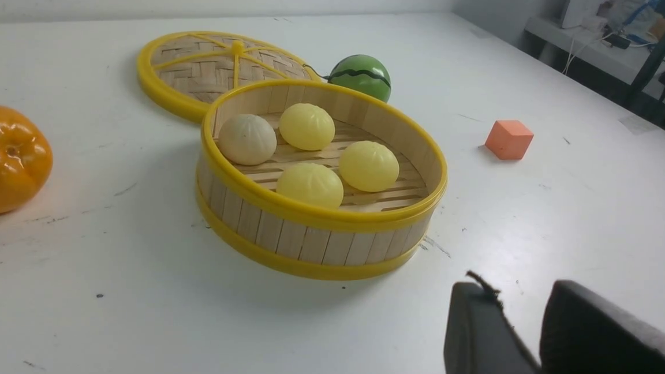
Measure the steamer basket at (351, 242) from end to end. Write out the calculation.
Actual span: about 18.8 cm
Opposite edges: (202, 149), (432, 212)
Apparent span = sqrt((432 - 202)^2 + (212 - 149)^2) = 238 px
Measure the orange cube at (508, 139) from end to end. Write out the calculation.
Actual span: about 5.1 cm
Opposite edges: (499, 158), (518, 121)
Apparent span = sqrt((518 - 499)^2 + (158 - 121)^2) = 42 px
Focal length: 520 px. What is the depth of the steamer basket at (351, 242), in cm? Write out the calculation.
Depth = focal length * actual span / apparent span = 520 * 18.8 / 238 = 41.1 cm
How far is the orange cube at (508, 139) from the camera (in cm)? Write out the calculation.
Depth = focal length * actual span / apparent span = 520 * 5.1 / 42 = 63.1 cm
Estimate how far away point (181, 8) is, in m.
0.761
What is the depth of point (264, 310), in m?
0.372
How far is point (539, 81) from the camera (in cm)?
88.2
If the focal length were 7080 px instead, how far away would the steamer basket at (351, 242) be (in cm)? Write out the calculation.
Depth = focal length * actual span / apparent span = 7080 * 18.8 / 238 = 559.3 cm
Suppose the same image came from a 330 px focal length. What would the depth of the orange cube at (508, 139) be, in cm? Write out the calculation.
Depth = focal length * actual span / apparent span = 330 * 5.1 / 42 = 40.1 cm
